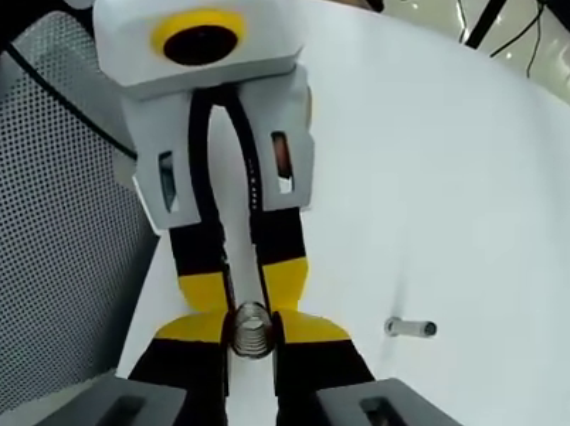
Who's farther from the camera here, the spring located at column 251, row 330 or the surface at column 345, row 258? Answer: surface at column 345, row 258
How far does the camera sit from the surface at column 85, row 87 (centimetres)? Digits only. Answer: 15.7
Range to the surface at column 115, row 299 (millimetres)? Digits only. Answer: 235
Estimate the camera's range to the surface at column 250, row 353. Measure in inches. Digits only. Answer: 4.2
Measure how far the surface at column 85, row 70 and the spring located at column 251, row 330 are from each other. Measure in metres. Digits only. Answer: 0.189
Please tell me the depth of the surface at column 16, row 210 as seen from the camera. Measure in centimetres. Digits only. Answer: 13.2
